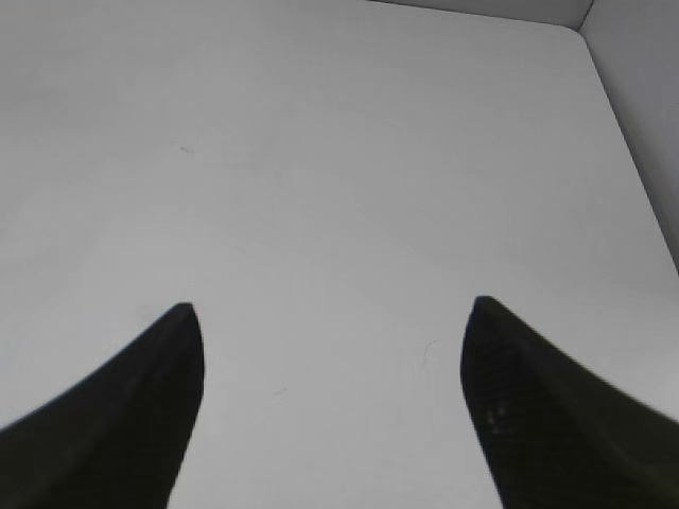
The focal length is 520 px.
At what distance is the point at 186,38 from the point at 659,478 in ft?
1.83

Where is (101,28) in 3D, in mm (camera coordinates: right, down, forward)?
(-243, -209, 530)

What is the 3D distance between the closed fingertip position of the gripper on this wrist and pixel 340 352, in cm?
22.7

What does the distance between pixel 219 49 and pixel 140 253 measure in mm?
252

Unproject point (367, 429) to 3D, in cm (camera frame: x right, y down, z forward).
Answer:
(1.5, 11.7, 31.4)

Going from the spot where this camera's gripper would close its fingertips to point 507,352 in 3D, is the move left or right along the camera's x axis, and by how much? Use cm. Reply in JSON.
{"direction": "right", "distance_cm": 3.2}

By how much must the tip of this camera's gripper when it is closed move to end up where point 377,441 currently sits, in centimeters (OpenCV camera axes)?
(2.2, 9.7, 18.9)

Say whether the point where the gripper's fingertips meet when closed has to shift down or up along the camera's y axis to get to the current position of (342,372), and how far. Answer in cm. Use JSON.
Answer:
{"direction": "down", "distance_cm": 6.3}

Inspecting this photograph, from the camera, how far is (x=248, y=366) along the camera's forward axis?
331 millimetres

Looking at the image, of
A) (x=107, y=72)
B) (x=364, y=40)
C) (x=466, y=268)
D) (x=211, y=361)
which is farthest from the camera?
(x=364, y=40)

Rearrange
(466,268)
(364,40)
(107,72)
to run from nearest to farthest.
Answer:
(466,268)
(107,72)
(364,40)

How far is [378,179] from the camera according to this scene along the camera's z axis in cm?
43.8

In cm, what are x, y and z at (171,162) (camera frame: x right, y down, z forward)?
(-14.0, -5.9, 42.9)

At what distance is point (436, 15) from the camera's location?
597 mm

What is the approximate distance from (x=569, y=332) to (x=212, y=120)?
33.6 cm

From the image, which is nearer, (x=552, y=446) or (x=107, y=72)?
(x=552, y=446)

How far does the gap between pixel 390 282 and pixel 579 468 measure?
11.97 inches

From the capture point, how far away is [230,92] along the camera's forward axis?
48.8 centimetres

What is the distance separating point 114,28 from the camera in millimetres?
532

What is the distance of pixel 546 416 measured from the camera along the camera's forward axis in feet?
0.28

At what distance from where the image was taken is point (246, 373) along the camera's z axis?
328mm

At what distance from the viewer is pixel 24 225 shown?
1.250 ft

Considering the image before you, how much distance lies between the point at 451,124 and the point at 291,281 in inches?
8.93

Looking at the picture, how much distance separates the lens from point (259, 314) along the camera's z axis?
354 millimetres

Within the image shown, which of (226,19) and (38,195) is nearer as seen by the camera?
(38,195)

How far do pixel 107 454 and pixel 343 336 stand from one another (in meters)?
0.28

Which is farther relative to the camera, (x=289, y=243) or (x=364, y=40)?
(x=364, y=40)
